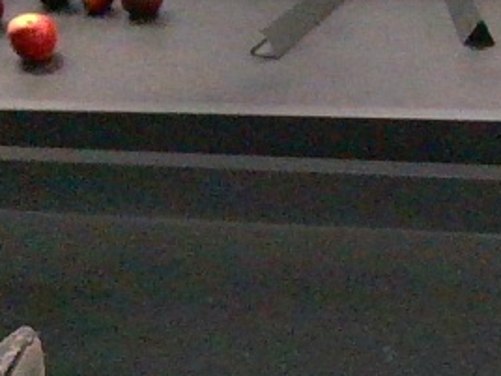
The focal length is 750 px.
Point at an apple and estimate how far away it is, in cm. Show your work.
Position in the image: (30, 30)
Endpoints: (8, 37), (57, 37)
Apparent size = 57 - 8 = 49 px
Physical size: about 7.1 cm
Distance from the camera = focal length * physical size / apparent size = 750 * 7.1 / 49 = 108.7 cm
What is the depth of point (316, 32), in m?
1.197
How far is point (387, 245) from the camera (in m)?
0.742
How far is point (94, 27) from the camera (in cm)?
124.4
